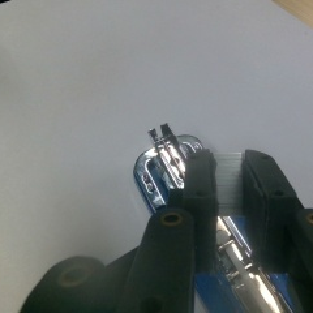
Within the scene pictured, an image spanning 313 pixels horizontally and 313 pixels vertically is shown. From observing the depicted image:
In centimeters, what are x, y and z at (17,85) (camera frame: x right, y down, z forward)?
(-13.8, -7.2, 31.0)

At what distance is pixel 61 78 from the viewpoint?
303 mm

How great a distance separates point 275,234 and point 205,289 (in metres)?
0.099

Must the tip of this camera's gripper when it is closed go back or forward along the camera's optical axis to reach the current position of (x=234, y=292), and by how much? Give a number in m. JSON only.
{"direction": "forward", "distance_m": 0.026}

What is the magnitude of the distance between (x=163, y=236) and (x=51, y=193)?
0.185m

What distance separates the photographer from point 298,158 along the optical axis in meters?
0.200

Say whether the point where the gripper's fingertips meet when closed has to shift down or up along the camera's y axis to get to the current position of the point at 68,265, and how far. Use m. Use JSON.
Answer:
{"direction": "down", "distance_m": 0.016}

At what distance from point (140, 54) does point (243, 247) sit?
22.9 centimetres

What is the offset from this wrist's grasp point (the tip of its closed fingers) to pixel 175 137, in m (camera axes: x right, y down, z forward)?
(-0.014, -0.019, 0.079)

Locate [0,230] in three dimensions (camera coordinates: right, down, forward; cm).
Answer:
(-11.0, 5.3, 22.2)

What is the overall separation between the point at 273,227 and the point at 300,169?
0.481 ft

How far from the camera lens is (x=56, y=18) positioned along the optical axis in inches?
14.55

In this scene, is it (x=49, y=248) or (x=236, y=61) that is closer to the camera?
(x=49, y=248)

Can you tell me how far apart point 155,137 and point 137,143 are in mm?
48

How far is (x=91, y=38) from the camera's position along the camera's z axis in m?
0.333

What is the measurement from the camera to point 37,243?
0.688ft

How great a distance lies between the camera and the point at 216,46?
0.287m

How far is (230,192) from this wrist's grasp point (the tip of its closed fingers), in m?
0.018

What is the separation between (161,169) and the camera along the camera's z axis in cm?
19.1

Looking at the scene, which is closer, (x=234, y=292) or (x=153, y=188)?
(x=234, y=292)

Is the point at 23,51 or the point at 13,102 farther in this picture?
the point at 23,51

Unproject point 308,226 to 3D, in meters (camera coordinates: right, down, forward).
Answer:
(0.035, 0.016, 0.061)

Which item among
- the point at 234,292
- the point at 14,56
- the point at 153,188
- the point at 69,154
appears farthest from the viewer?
the point at 14,56

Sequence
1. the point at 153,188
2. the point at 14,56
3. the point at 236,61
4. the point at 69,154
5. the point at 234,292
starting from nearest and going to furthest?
the point at 234,292 → the point at 153,188 → the point at 69,154 → the point at 236,61 → the point at 14,56

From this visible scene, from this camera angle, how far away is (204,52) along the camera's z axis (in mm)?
286

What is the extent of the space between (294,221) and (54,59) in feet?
1.046

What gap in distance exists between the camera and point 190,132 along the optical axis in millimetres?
234
